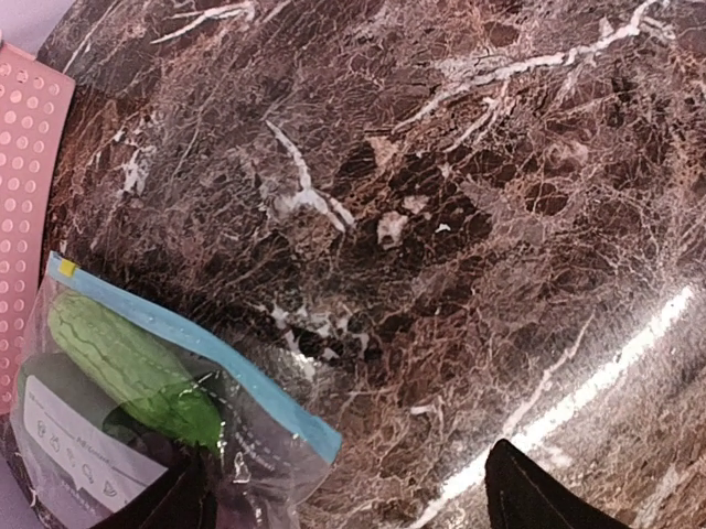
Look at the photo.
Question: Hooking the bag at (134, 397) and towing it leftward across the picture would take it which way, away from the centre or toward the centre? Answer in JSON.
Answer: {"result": "away from the centre"}

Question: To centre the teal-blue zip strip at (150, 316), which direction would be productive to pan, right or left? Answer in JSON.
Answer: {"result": "left"}

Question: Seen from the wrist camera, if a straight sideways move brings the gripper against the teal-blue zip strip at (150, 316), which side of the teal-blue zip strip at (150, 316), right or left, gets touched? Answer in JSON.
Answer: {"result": "right"}

